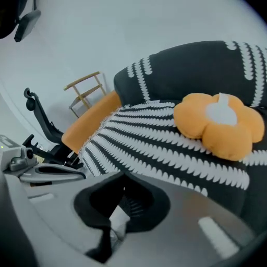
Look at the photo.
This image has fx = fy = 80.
Prompt: Okay, the point at (72, 114) versus the point at (109, 87): which one's closer to the camera?
Response: the point at (109, 87)

Prompt: Checking: how far is the point at (67, 113) from my camera right now?
Response: 95.7 cm

Prompt: Compared with the point at (128, 94), is the point at (185, 92) closer to the camera?
Response: yep

Prompt: I'm trying to figure out if the point at (57, 106) or the point at (124, 63) is closer to the camera. Which?
Response: the point at (124, 63)

Prompt: How far is the point at (57, 106) from the point at (109, 87)?
Response: 87.3 cm

Prompt: Tell me how far it is between the point at (124, 63) and the point at (72, 114).
Response: 106.9 cm

